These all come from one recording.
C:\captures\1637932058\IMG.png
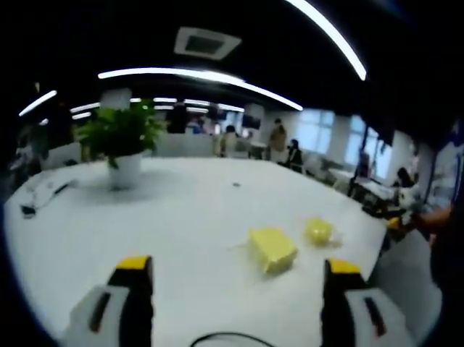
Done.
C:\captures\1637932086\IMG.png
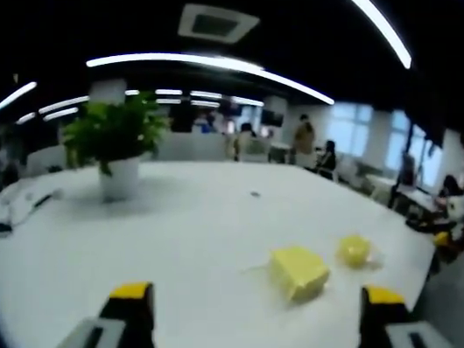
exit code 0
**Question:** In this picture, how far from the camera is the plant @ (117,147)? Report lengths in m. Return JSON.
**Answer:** {"answer_m": 0.435}

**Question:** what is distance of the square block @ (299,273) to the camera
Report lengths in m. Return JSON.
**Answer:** {"answer_m": 0.230}

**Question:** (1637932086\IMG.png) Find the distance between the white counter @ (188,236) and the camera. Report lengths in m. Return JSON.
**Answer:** {"answer_m": 0.364}

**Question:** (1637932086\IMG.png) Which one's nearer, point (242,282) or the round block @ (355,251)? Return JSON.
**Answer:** {"answer": "point (242,282)"}

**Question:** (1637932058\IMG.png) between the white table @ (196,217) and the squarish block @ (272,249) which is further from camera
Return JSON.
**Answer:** {"answer": "white table"}

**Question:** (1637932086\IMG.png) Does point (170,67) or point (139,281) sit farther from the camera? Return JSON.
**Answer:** {"answer": "point (170,67)"}

